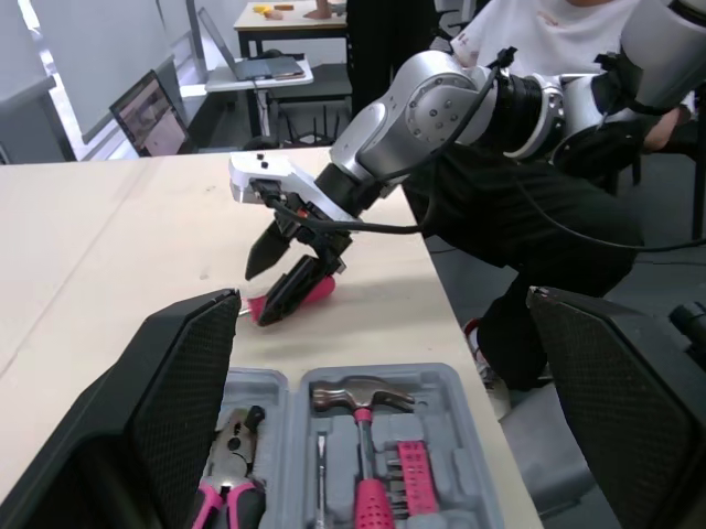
- Depth comparison between the hammer seen at (359, 396) and the spot at (21, 316): which is farther?
A) the spot at (21, 316)
B) the hammer seen at (359, 396)
- A
- Determine whether the spot at (364, 311) is positioned at a distance of less than 80 cm from the camera.
A) Yes
B) No
- A
- From where the camera stands, is the spot at (445, 105) or the spot at (132, 373) closer?
A) the spot at (132, 373)
B) the spot at (445, 105)
- A
